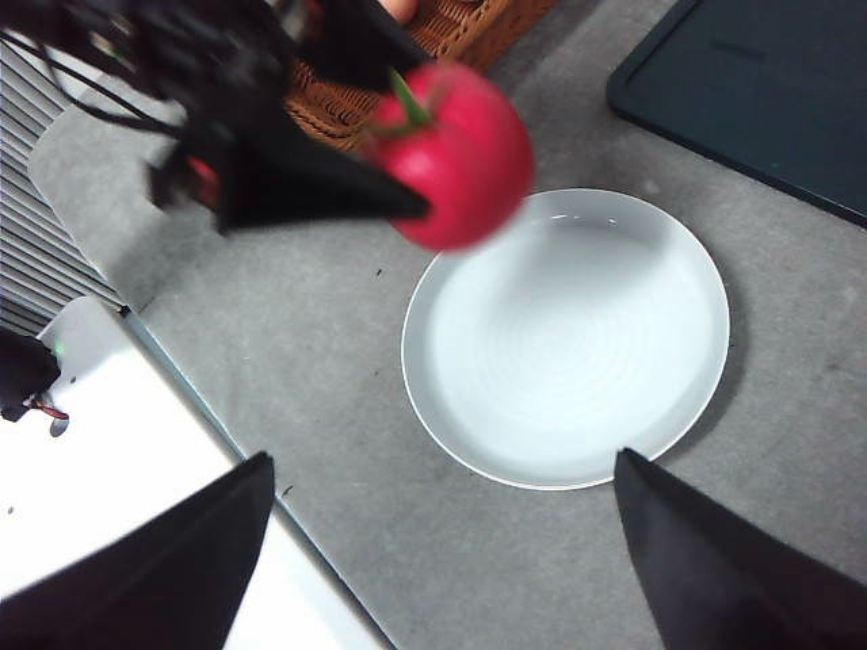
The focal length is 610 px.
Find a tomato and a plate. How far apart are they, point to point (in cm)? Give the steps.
Tomato: pixel (462, 152), depth ≈ 22.3 cm
Plate: pixel (564, 344), depth ≈ 35.7 cm
Offset in the image plane ≈ 9.8 cm
Depth offset = 35.7 − 22.3 = 13.4 cm
Distance = √(offset in the image plane² + depth offset²) = √(9.8² + 13.4²) = 16.6 cm
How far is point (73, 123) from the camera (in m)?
0.671
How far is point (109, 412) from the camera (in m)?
0.463
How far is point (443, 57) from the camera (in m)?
0.407
